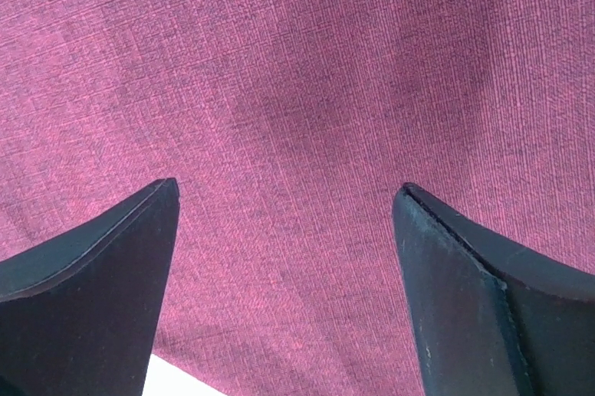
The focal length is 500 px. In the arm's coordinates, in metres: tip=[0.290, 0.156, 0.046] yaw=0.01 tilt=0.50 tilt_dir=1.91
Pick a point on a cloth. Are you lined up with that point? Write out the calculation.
Cloth: at (296, 34)
Going straight down, the gripper lands at: (299, 147)
Offset right in the image ≈ -0.001 m
Offset up in the image ≈ 0.041 m
Image right, in the arm's axes = (cos(yaw), sin(yaw)) = (cos(0.01), sin(0.01)) = (1.000, 0.010)
Image up, in the arm's axes = (-sin(yaw), cos(yaw)) = (-0.010, 1.000)
Move = offset right × image right + offset up × image up = -0.001 × (1.000, 0.010) + 0.041 × (-0.010, 1.000) = (-0.001, 0.041) m
New position = tip + move = (0.290, 0.156) + (-0.001, 0.041) = (0.289, 0.197) m
Length of the move = √((-0.001)² + 0.041²) = 0.041 m
Lined up (within 0.02 m)? 0.041 ≥ 0.02, so no
